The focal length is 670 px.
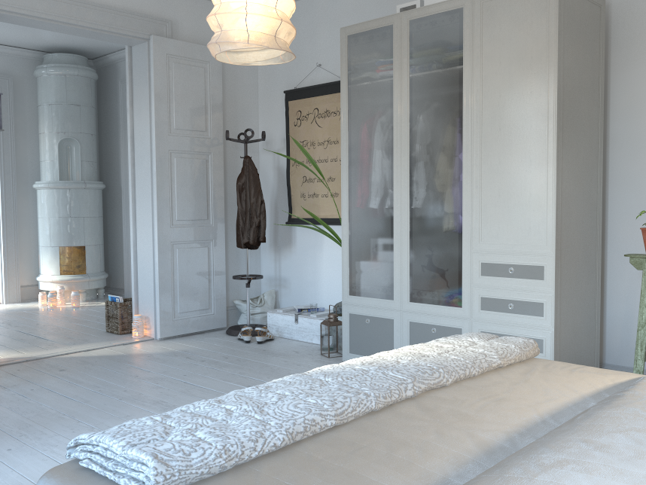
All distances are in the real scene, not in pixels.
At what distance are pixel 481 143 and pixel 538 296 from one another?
34.4 inches

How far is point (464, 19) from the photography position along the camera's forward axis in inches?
145

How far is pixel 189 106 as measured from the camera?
5313mm

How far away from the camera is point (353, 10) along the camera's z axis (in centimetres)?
518

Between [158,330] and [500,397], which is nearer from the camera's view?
[500,397]

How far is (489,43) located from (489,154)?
59 centimetres

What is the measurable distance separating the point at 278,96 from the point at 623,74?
2.86 metres

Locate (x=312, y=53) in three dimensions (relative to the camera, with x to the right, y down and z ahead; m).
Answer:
(-0.08, -1.55, 5.48)

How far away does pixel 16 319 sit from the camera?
6219mm

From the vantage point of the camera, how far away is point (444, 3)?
3774 mm

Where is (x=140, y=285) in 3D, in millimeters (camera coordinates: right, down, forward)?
(-1473, 343, 5345)

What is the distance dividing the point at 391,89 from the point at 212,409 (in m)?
6.06

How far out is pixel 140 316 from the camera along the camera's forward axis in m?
5.25

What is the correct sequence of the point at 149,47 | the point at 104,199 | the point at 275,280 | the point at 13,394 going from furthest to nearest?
the point at 104,199 > the point at 275,280 > the point at 149,47 > the point at 13,394

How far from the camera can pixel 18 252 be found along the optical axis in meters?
7.36

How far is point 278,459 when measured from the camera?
1.27m

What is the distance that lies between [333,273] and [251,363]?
1.29 m

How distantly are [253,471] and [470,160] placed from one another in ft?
9.17

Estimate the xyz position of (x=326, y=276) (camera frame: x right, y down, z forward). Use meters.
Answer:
(0.03, 0.28, 5.49)

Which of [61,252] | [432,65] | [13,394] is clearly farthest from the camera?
[61,252]

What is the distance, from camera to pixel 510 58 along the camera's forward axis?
3525mm

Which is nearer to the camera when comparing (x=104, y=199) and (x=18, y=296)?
(x=18, y=296)

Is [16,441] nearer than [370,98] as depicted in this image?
Yes
